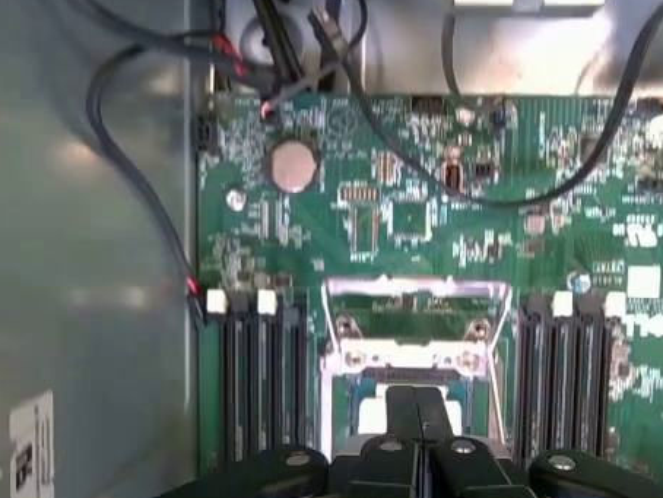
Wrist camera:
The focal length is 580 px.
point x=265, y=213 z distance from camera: 24.4 centimetres.
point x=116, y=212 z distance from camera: 18.3 centimetres.
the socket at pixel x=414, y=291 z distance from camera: 23.9 centimetres.
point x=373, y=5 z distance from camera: 24.5 centimetres.
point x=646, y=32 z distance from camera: 20.3 centimetres.
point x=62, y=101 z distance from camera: 15.1 centimetres.
